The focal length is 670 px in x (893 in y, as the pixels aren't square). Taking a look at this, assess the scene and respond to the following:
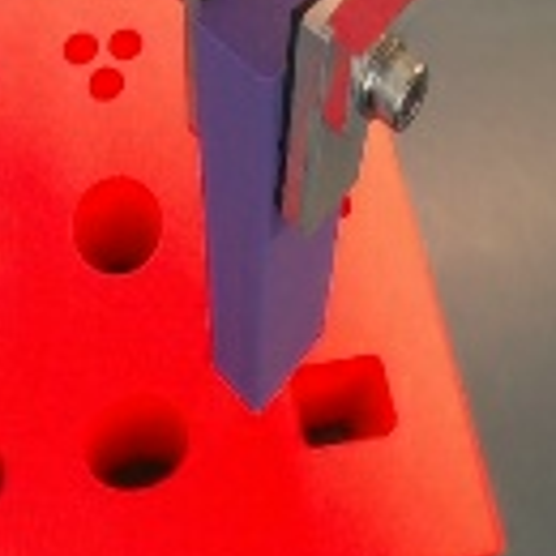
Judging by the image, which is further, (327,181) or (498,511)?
(498,511)

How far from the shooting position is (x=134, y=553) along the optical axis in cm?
21.3

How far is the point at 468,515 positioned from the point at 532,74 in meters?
0.239

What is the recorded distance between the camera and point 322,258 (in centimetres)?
17.4

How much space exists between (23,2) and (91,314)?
12.8 centimetres

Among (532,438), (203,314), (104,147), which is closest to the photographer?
(203,314)

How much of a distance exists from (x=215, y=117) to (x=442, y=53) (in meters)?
0.297

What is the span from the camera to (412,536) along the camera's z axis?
231 mm

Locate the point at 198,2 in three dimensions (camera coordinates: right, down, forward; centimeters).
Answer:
(-1.5, -3.9, 12.4)

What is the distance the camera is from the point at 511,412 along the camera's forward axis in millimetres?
312

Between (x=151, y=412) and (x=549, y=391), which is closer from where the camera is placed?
(x=151, y=412)

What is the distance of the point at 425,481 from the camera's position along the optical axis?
0.240 m

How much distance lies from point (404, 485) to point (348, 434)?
52 mm

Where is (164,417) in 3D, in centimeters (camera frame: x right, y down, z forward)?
(-4.2, 3.8, 24.4)

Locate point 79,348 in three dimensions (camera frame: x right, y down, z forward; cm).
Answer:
(-7.2, 1.9, 23.7)

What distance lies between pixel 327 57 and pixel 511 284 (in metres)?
0.257

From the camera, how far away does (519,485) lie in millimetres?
299

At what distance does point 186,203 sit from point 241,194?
133 mm

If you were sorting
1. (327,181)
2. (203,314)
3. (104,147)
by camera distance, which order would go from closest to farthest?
(327,181), (203,314), (104,147)

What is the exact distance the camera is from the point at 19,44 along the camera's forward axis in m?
0.288

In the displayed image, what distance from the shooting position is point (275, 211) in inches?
5.53

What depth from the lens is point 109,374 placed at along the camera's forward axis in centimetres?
23.5

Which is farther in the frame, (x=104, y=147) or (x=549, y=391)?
(x=549, y=391)
